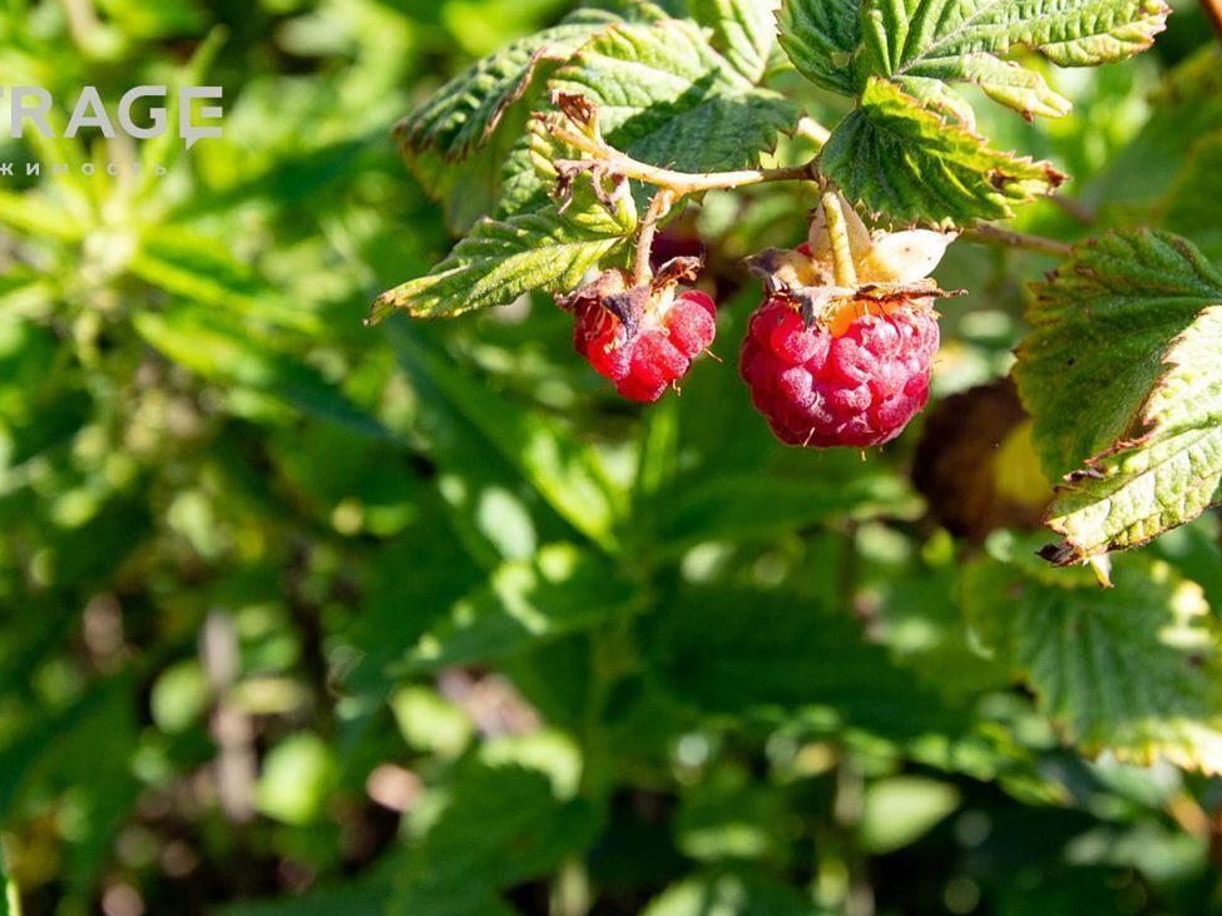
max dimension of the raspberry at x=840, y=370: 1.8 centimetres.
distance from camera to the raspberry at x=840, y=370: 19.0 centimetres.
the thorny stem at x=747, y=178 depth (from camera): 18.9 centimetres.
